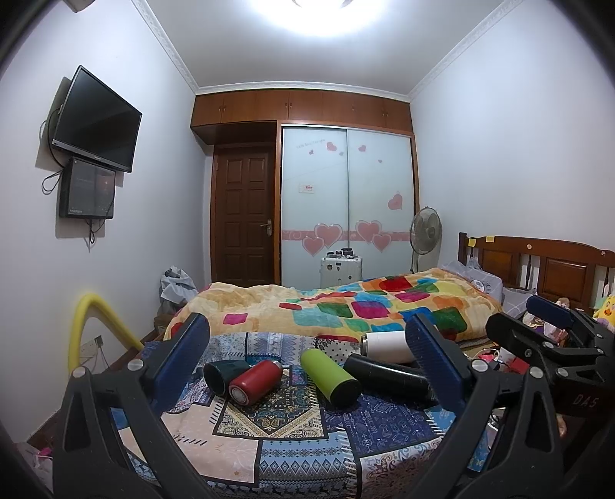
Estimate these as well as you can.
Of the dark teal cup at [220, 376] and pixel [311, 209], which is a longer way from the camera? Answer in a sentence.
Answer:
Comparing how far the dark teal cup at [220, 376] and pixel [311, 209] are from the camera, the farther is pixel [311, 209].
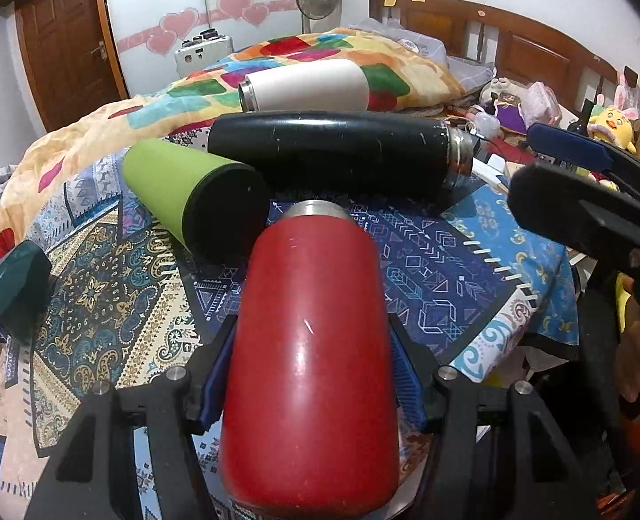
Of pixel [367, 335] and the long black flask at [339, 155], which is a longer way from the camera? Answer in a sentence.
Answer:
Comparing how far pixel [367, 335] and the long black flask at [339, 155] are from the camera, the farther is the long black flask at [339, 155].
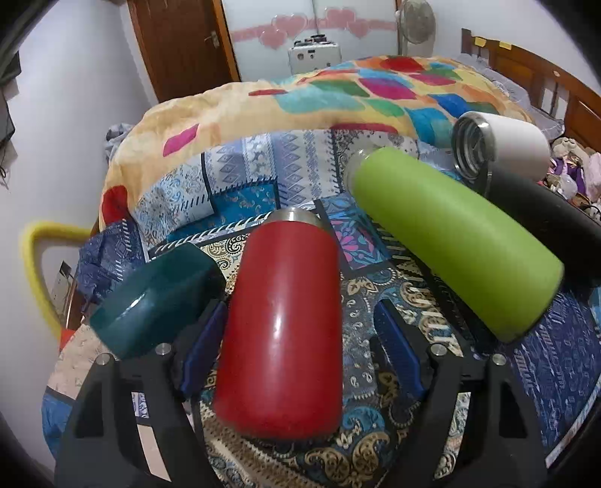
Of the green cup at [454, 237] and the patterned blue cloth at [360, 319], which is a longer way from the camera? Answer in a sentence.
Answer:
Comparing how far the green cup at [454, 237] and the patterned blue cloth at [360, 319] are from the camera, the farther is the patterned blue cloth.
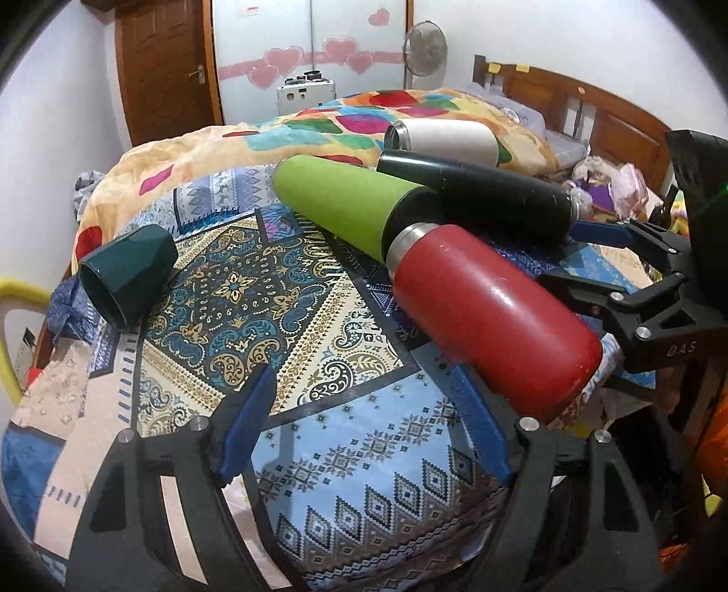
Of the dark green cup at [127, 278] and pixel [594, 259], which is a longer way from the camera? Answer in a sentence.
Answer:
Comparing how far the dark green cup at [127, 278] and pixel [594, 259] are from the camera, the farther is pixel [594, 259].
